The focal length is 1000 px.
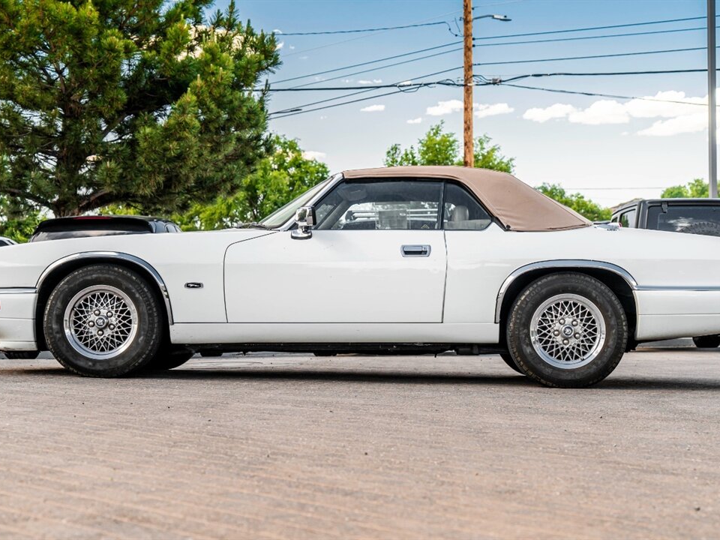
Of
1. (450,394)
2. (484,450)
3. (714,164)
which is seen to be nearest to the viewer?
(484,450)

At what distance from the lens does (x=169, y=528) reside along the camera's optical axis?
10.5 ft

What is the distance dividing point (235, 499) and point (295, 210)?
4.19 m

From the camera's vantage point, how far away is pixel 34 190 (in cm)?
2120

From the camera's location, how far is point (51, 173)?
71.2ft

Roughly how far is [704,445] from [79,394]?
3838 millimetres

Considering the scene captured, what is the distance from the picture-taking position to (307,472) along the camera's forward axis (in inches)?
159

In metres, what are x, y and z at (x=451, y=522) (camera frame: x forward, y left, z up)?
(3.29, -0.30, -0.83)

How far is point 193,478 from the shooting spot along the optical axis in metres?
3.90

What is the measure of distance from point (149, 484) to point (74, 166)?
62.1ft

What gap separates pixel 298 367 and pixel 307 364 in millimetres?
612

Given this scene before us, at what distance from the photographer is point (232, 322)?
732cm

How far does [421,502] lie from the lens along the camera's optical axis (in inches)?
140

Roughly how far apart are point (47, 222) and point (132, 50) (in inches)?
401

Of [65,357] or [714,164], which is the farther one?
[714,164]

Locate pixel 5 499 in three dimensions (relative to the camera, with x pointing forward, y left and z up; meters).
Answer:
(3.55, 1.25, -0.81)

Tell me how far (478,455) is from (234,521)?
58.9 inches

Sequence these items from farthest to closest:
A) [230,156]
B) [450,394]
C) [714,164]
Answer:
[230,156] > [714,164] > [450,394]

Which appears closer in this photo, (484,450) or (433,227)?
(484,450)

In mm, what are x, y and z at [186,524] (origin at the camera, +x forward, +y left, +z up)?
(3238, 559, -820)

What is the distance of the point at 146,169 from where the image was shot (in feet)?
68.8

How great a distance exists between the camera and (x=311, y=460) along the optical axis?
4.30 m

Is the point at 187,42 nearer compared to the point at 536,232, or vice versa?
the point at 536,232
